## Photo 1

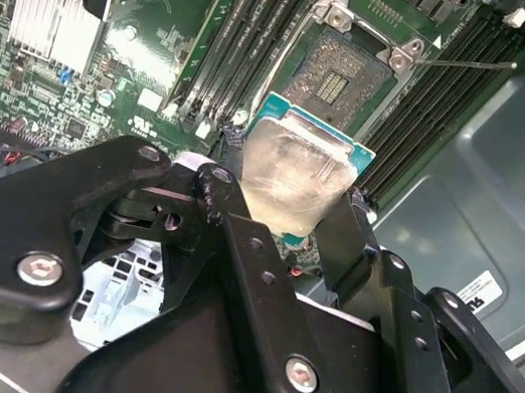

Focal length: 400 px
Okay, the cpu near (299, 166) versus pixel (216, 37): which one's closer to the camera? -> the cpu near (299, 166)
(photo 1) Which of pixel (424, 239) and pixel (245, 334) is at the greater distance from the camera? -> pixel (424, 239)
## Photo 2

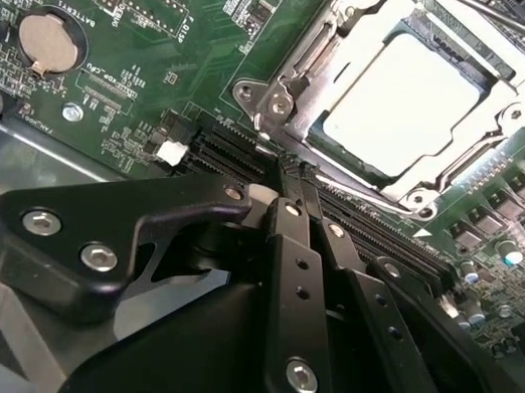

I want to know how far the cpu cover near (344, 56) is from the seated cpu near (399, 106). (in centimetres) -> 2.7 centimetres
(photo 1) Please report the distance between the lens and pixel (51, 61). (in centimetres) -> 24.3 centimetres
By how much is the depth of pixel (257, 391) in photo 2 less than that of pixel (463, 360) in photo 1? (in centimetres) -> 3.9 centimetres
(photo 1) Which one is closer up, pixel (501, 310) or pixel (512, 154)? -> pixel (501, 310)
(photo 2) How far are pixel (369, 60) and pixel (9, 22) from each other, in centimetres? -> 12.5 centimetres
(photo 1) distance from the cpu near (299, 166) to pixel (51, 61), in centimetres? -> 18.8 centimetres
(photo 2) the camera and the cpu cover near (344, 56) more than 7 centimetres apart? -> yep
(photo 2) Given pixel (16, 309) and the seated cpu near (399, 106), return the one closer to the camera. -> pixel (16, 309)
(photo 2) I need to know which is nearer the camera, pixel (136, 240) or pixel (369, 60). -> pixel (136, 240)
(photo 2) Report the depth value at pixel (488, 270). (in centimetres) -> 19.3 centimetres
